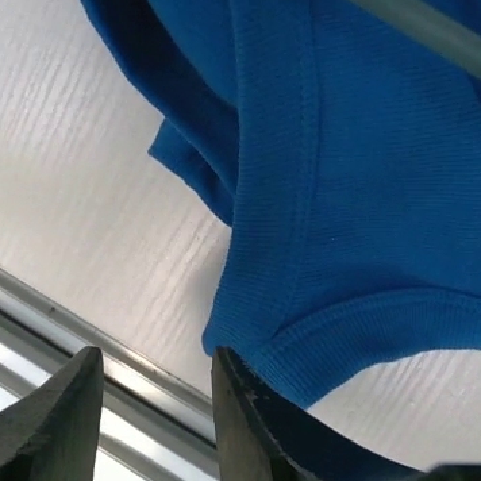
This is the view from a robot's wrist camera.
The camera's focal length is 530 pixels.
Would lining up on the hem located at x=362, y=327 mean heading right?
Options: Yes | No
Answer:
Yes
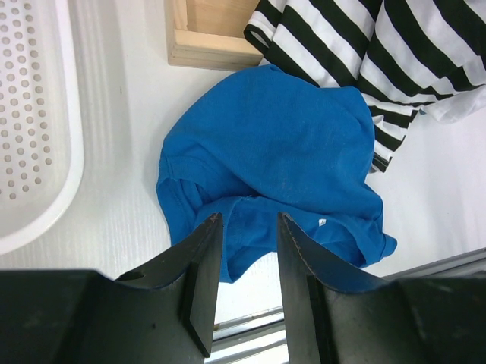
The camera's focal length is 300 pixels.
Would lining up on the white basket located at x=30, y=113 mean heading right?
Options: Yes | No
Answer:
No
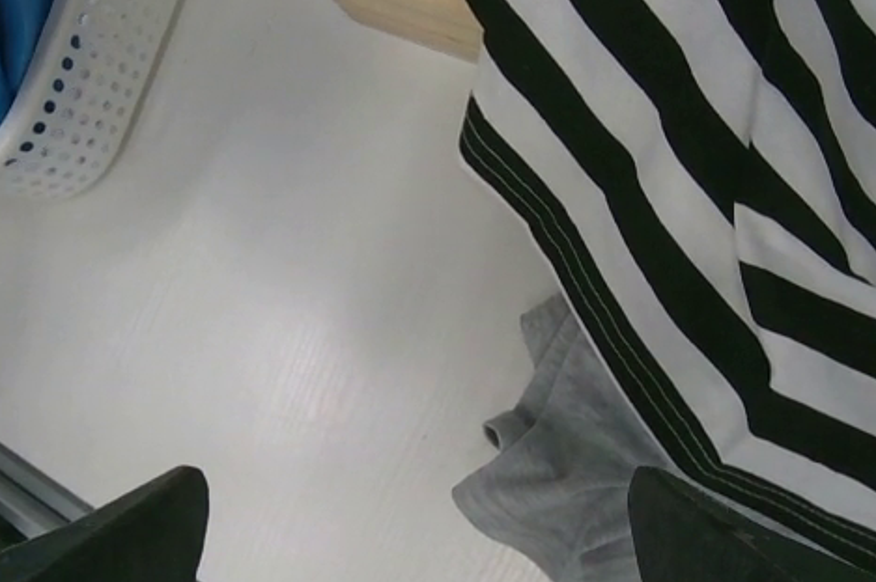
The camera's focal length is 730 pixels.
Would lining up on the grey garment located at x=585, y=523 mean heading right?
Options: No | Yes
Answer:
Yes
